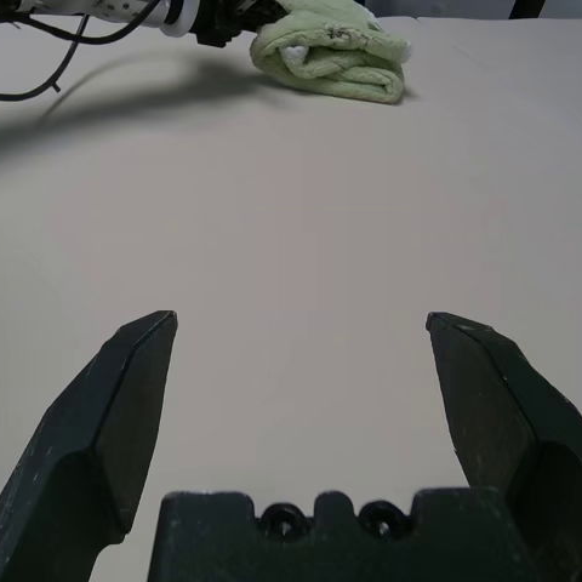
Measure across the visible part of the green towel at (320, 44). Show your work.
True span ≈ 15.1 cm
Edges: (257, 35), (406, 57)
Apparent span = √((406 - 257)² + (57 - 35)²) = 151 px
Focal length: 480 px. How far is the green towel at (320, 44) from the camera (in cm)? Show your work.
Depth = focal length × true span / apparent span = 480 × 15.1 / 151 = 48.0 cm
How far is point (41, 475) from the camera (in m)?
0.070
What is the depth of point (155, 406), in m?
0.108
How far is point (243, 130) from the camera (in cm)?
38.6
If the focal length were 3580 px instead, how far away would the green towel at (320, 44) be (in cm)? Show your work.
Depth = focal length × true span / apparent span = 3580 × 15.1 / 151 = 358.0 cm
